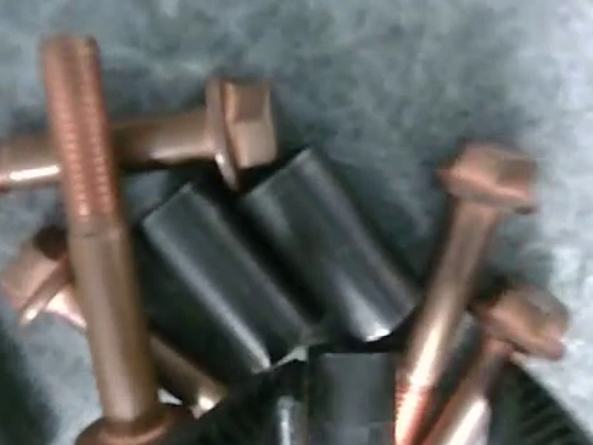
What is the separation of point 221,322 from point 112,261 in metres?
0.019

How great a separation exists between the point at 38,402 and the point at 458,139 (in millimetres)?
88

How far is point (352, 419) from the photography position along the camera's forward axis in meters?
0.102

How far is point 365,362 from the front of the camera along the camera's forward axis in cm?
10.2

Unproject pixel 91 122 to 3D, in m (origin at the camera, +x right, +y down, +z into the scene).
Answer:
(-0.029, -0.014, 0.095)

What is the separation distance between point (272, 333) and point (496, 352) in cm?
3.9

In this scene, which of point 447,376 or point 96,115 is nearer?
point 96,115

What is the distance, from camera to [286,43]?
0.100 metres

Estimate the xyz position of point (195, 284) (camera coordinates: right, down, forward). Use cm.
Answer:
(-1.6, 1.0, 10.4)

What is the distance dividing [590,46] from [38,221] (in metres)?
0.092

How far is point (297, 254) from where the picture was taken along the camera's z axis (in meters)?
0.102

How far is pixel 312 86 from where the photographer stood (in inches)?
4.00

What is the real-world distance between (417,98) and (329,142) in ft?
0.050

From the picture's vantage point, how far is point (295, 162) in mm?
98

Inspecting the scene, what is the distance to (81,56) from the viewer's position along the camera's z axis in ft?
0.306

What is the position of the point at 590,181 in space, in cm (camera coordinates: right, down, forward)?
(4.8, -0.7, 10.2)

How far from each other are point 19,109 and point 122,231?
26mm

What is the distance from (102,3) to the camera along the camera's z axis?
101 mm

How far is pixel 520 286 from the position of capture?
0.102 meters
